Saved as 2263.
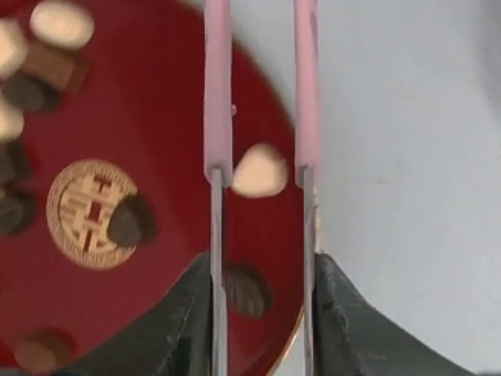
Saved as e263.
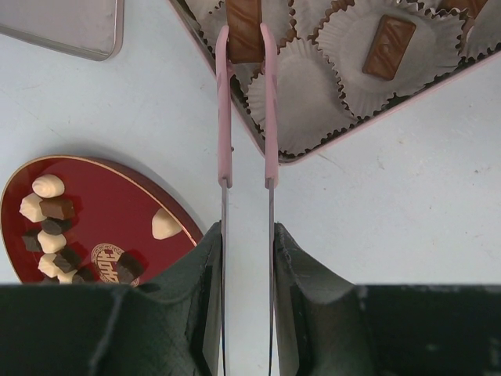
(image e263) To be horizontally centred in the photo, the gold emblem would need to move right.
